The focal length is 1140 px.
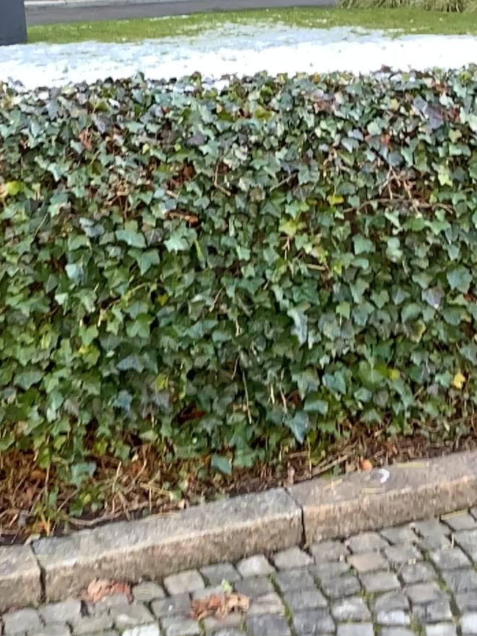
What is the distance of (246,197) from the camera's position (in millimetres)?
3328

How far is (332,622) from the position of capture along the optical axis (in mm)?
2918

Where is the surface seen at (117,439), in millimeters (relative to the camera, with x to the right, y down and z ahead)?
(-346, 341, 3309)

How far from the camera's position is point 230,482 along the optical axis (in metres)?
3.43

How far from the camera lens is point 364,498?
341cm

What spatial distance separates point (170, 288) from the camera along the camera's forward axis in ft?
10.7

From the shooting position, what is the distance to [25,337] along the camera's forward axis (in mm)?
3128

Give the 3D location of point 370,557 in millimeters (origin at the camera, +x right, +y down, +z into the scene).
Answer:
(350, 633, 3187)

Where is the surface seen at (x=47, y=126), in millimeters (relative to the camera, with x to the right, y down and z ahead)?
(-545, -540, 3196)

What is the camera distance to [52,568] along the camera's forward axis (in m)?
3.11

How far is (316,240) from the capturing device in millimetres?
3415

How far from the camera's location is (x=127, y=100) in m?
3.42
